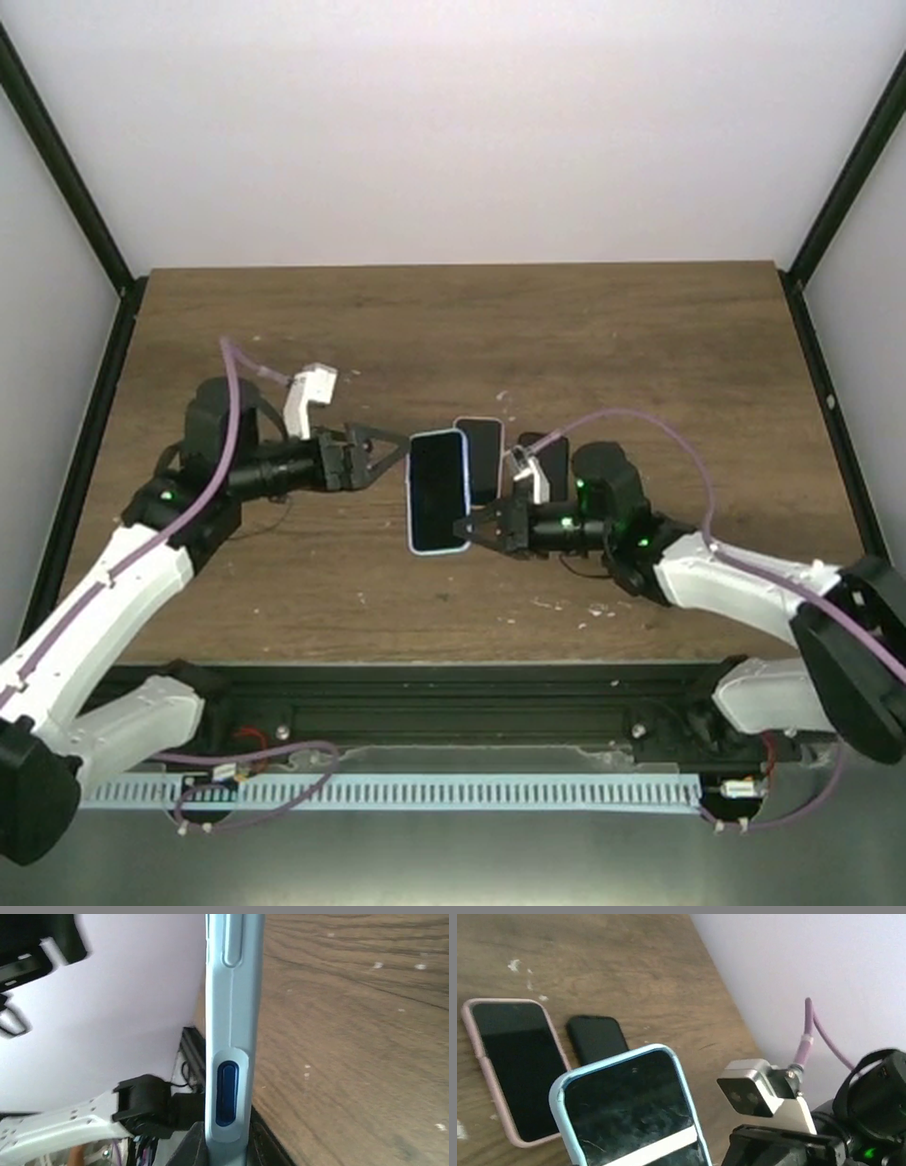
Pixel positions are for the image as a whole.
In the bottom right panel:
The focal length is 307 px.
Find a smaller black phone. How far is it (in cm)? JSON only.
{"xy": [598, 1039], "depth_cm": 38.4}
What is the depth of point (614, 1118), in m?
0.16
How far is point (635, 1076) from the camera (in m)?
0.17
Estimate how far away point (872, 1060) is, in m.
0.27
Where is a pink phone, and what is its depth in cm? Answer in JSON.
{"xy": [511, 1068], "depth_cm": 29.0}
